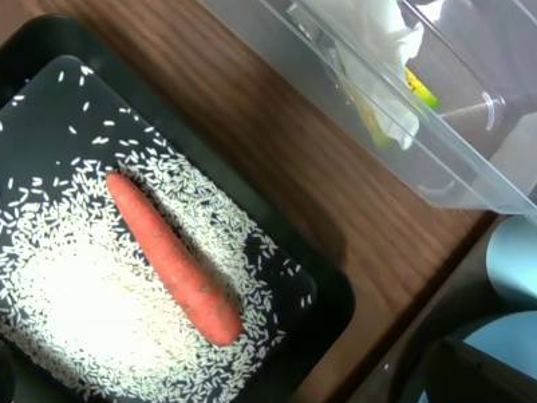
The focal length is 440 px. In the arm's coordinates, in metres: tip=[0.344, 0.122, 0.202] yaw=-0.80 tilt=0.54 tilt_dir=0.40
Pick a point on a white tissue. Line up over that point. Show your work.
White tissue: pixel (352, 2)
Going straight down, the gripper lands at: (155, 271)
Gap right in the picture ≈ 0.123 m
Gap up in the picture ≈ 0.180 m
Picture right, in the arm's axes = (cos(yaw), sin(yaw)) = (cos(-0.80), sin(-0.80)) = (0.697, -0.717)
Picture up, in the arm's axes = (-sin(yaw), cos(yaw)) = (0.717, 0.697)
Move = gap right × picture right + gap up × picture up = 0.123 × (0.697, -0.717) + 0.180 × (0.717, 0.697) = (0.215, 0.037) m
Goal = tip + move = (0.344, 0.122) + (0.215, 0.037) = (0.559, 0.159) m
Length of the move = √(0.215² + 0.037²) = 0.218 m
Already lined up (within 0.02 m)? 0.218 ≥ 0.02, so no
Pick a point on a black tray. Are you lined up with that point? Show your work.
Black tray: pixel (51, 38)
Going straight down, the gripper lands at: (155, 271)
Gap right in the picture ≈ -0.068 m
Gap up in the picture ≈ 0.145 m
Picture right, in the arm's axes = (cos(yaw), sin(yaw)) = (cos(-0.80), sin(-0.80)) = (0.697, -0.717)
Picture up, in the arm's axes = (-sin(yaw), cos(yaw)) = (0.717, 0.697)
Move = gap right × picture right + gap up × picture up = -0.068 × (0.697, -0.717) + 0.145 × (0.717, 0.697) = (0.057, 0.150) m
Goal = tip + move = (0.344, 0.122) + (0.057, 0.150) = (0.401, 0.272) m
Length of the move = √(0.057² + 0.150²) = 0.160 m
Lined up (within 0.02 m)? 0.160 ≥ 0.02, so no
